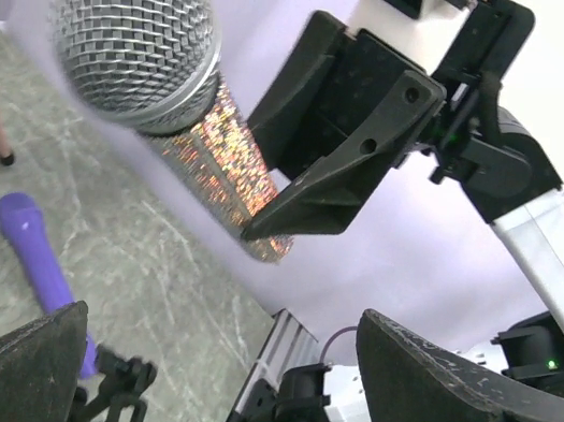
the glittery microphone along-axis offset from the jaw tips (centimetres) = 5.7
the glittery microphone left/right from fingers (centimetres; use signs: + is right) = -2.5
